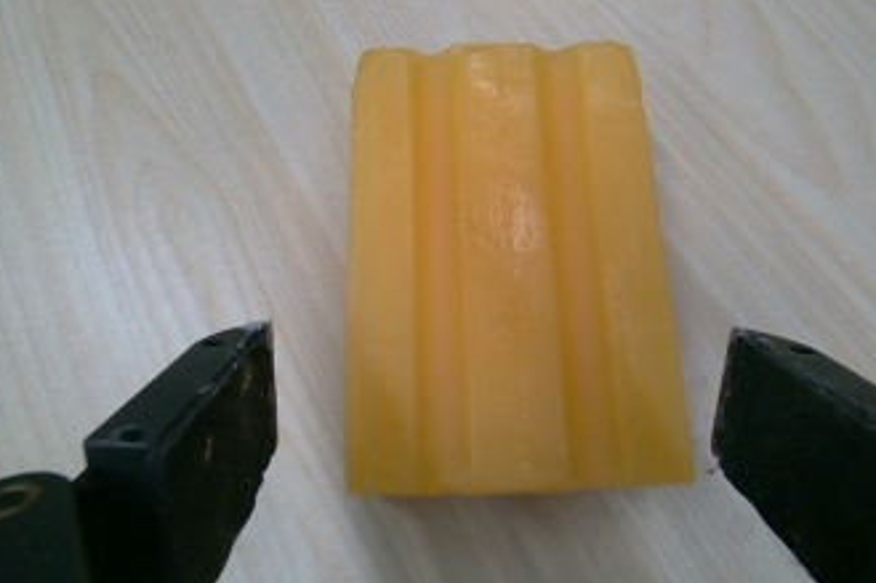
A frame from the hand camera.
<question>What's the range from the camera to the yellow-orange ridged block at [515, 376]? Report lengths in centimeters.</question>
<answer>12.5 centimeters</answer>
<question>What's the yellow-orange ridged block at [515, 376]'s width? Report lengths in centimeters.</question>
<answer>7.1 centimeters</answer>
